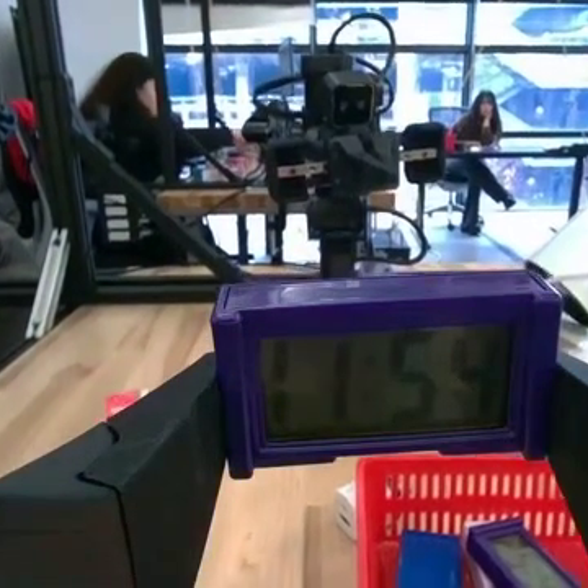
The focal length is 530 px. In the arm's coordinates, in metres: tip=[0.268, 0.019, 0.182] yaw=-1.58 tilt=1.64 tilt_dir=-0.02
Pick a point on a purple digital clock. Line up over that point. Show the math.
Purple digital clock: pixel (383, 387)
Going straight down, the gripper lands at: (394, 380)
Gap right in the image ≈ -0.003 m
Gap up in the image ≈ -0.010 m
Image right, in the arm's axes = (cos(yaw), sin(yaw)) = (cos(-1.58), sin(-1.58)) = (-0.009, -1.000)
Image up, in the arm's axes = (-sin(yaw), cos(yaw)) = (1.000, -0.009)
Move = gap right × image right + gap up × image up = -0.003 × (-0.009, -1.000) + (-0.010) × (1.000, -0.009) = (-0.010, 0.003) m
Goal = tip + move = (0.268, 0.019) + (-0.010, 0.003) = (0.258, 0.022) m
Distance to move = √((-0.010)² + 0.003²) = 0.010 m
Already lined up (within 0.02 m)? 0.010 < 0.02, so yes
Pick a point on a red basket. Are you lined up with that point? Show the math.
Red basket: pixel (432, 492)
Going straight down, the gripper lands at: (394, 380)
Gap right in the image ≈ 0.036 m
Gap up in the image ≈ 0.168 m, after correcting for the viewing angle (in raw pixels, the point is below the landing spot)
Image right, in the arm's axes = (cos(yaw), sin(yaw)) = (cos(-1.58), sin(-1.58)) = (-0.009, -1.000)
Image up, in the arm's axes = (-sin(yaw), cos(yaw)) = (1.000, -0.009)
Move = gap right × image right + gap up × image up = 0.036 × (-0.009, -1.000) + 0.168 × (1.000, -0.009) = (0.168, -0.038) m
Goal = tip + move = (0.268, 0.019) + (0.168, -0.038) = (0.436, -0.019) m
Distance to move = √(0.168² + (-0.038)²) = 0.172 m
Lined up (within 0.02 m)? 0.172 ≥ 0.02, so no
